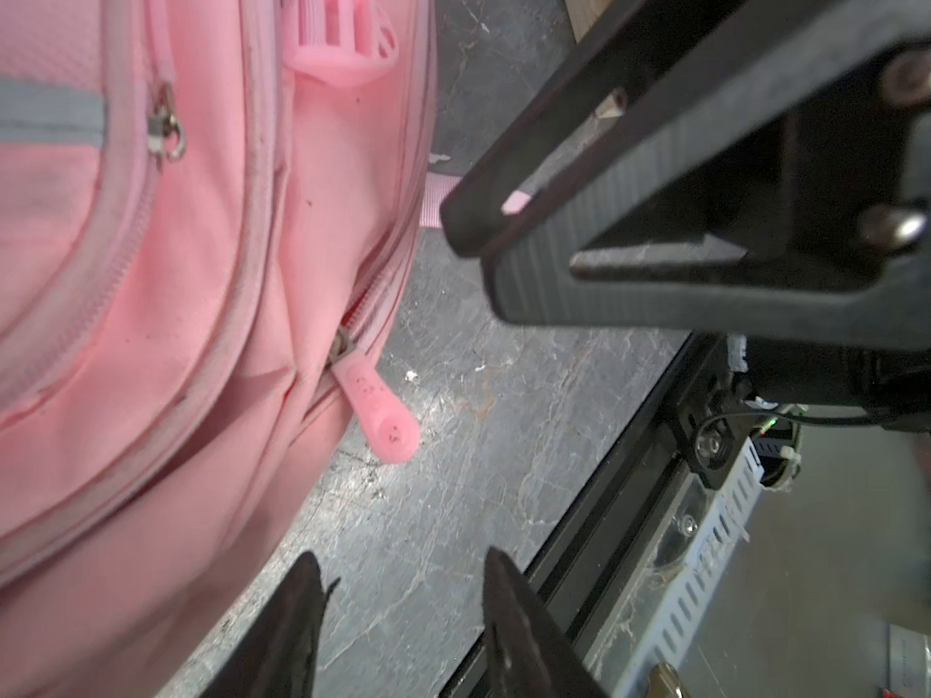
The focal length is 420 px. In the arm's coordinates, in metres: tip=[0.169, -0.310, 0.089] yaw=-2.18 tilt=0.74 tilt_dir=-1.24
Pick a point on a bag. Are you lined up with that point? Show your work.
Bag: at (115, 226)
Going straight down, the gripper lands at: (301, 490)
Offset right in the picture ≈ -0.059 m
Offset up in the picture ≈ 0.069 m
Picture right, in the arm's axes = (cos(yaw), sin(yaw)) = (cos(-2.18), sin(-2.18)) = (-0.572, -0.820)
Picture up, in the arm's axes = (-sin(yaw), cos(yaw)) = (0.820, -0.572)
Move = offset right * picture right + offset up * picture up = -0.059 * (-0.572, -0.820) + 0.069 * (0.820, -0.572) = (0.090, 0.009) m
Goal = tip + move = (0.169, -0.310) + (0.090, 0.009) = (0.259, -0.301) m
Length of the move = sqrt(0.090^2 + 0.009^2) = 0.090 m
Lined up (within 0.02 m)? 0.090 >= 0.02, so no
